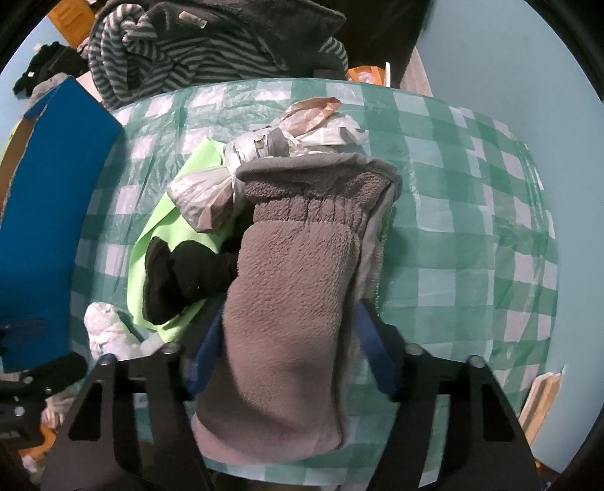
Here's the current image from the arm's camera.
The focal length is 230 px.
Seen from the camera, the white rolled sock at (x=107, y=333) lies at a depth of 0.127m.
